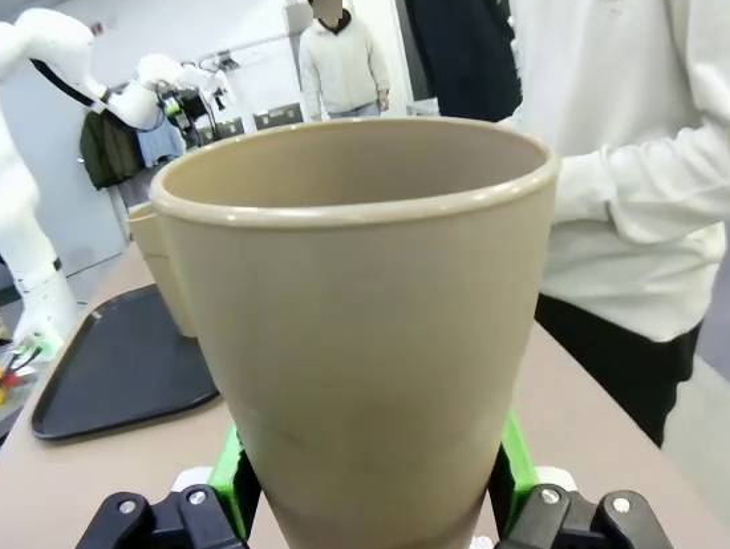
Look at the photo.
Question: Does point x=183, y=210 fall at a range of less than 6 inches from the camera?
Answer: yes

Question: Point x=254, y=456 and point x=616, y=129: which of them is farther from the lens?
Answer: point x=616, y=129

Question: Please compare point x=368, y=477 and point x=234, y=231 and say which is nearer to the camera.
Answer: point x=234, y=231

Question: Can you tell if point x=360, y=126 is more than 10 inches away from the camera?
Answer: no

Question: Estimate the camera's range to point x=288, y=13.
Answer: roughly 148.2 inches

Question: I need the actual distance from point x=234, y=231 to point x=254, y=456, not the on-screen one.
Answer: roughly 2.3 inches

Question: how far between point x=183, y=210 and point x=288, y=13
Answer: roughly 172.8 inches

